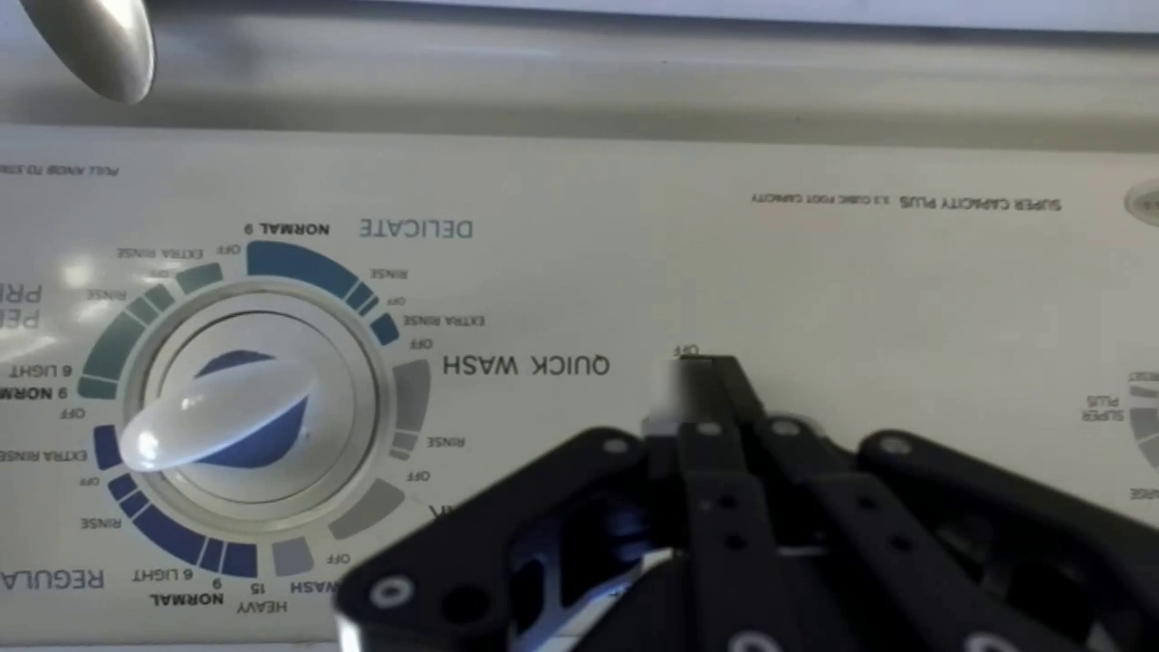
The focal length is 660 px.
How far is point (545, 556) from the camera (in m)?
0.102
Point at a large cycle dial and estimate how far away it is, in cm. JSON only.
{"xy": [251, 372], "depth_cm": 15.7}
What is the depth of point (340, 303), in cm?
18.8
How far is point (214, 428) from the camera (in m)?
0.153
